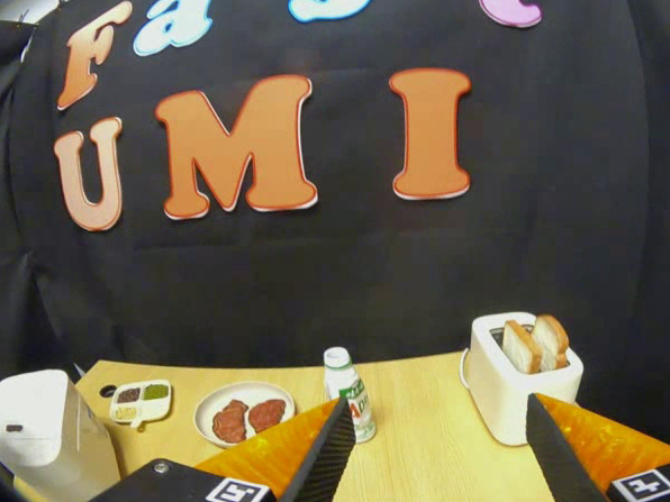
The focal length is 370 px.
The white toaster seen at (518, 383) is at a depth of 38 cm.
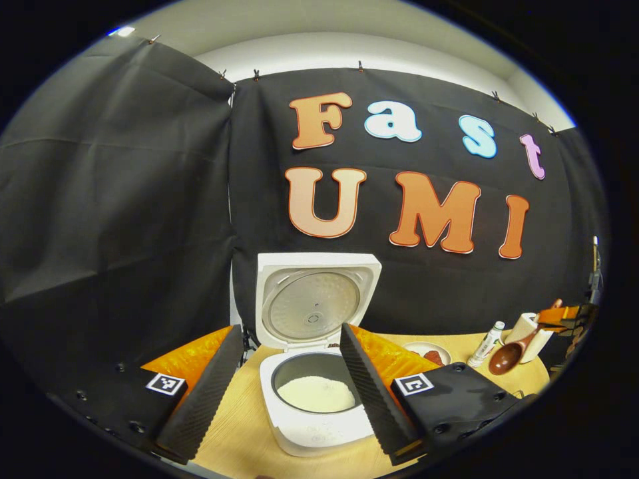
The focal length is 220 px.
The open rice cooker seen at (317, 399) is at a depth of 36 cm.
